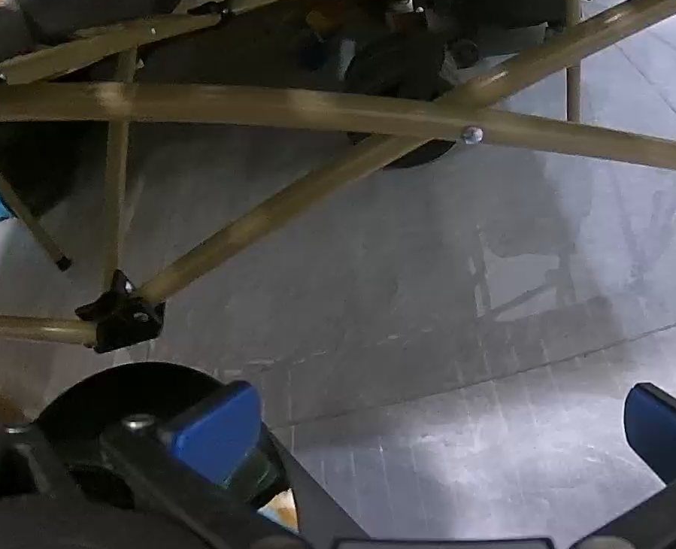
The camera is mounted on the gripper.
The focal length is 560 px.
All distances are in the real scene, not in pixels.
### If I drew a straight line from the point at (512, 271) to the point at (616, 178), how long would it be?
21.1 centimetres

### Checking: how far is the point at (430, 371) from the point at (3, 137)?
71.8 centimetres

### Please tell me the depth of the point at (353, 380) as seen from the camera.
59.6 centimetres

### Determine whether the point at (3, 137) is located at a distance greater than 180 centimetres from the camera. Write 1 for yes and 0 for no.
0

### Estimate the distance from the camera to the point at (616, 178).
66.9 centimetres

